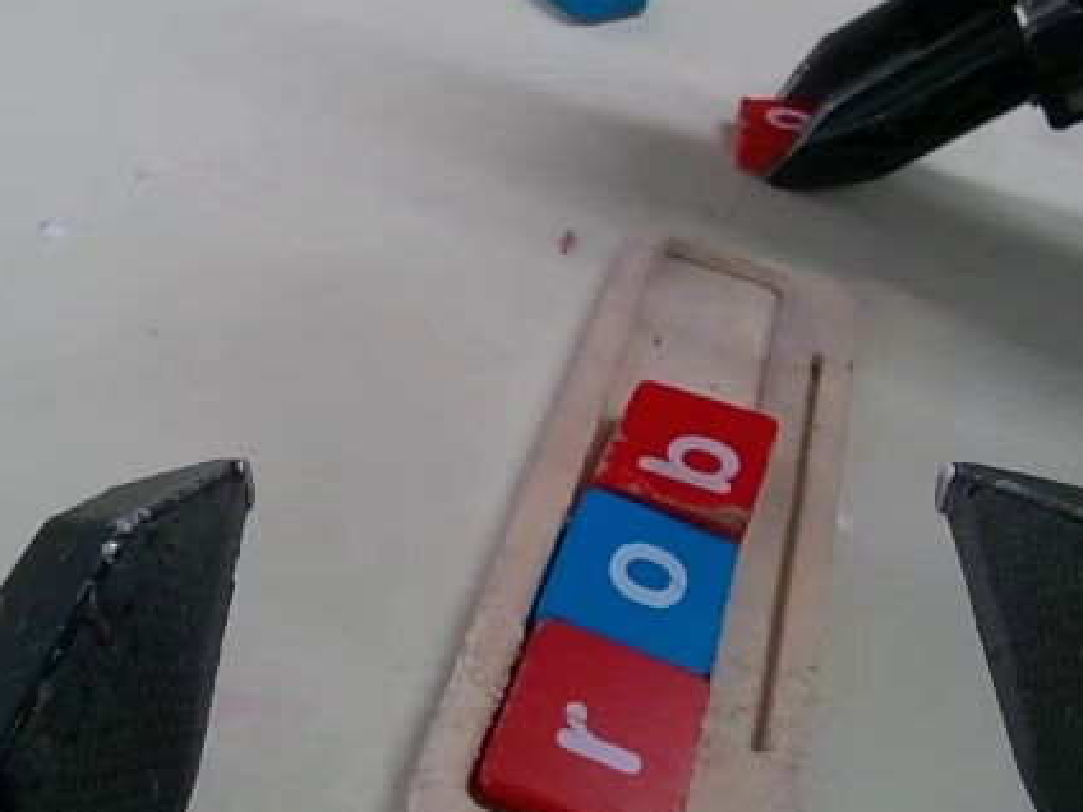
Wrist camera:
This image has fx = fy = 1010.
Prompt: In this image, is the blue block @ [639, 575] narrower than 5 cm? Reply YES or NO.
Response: YES

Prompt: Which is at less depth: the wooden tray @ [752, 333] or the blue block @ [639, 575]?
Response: The blue block

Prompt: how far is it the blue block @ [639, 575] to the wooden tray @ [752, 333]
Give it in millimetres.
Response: Roughly 83 mm

